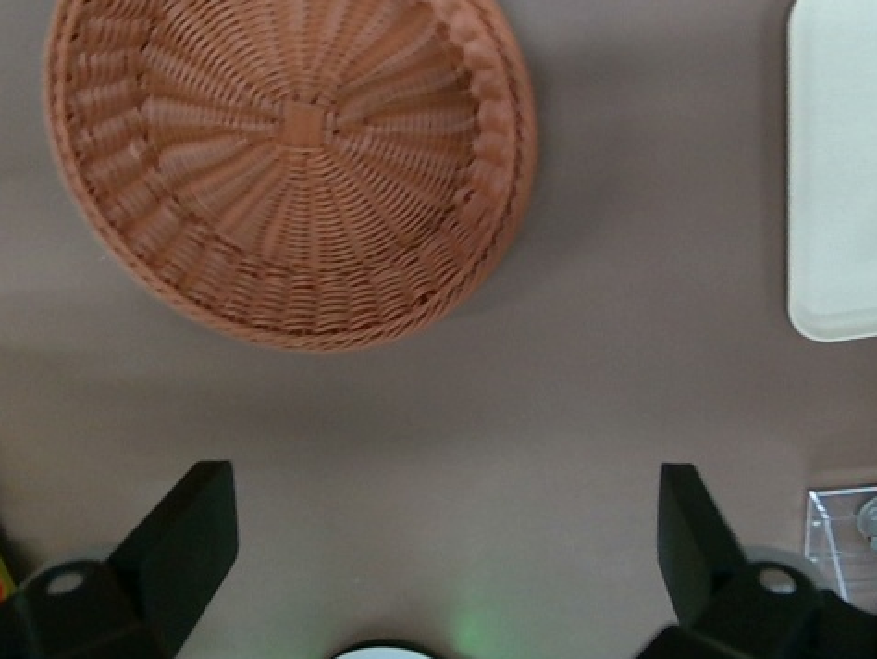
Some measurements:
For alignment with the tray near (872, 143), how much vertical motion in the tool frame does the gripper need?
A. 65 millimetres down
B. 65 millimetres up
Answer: B. 65 millimetres up
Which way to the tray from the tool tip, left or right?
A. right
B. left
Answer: A. right
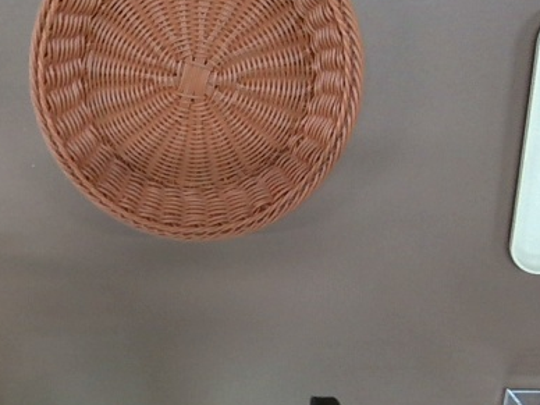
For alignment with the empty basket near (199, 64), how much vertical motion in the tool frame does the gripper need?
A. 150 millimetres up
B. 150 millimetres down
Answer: A. 150 millimetres up
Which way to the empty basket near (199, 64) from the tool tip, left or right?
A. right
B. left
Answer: A. right
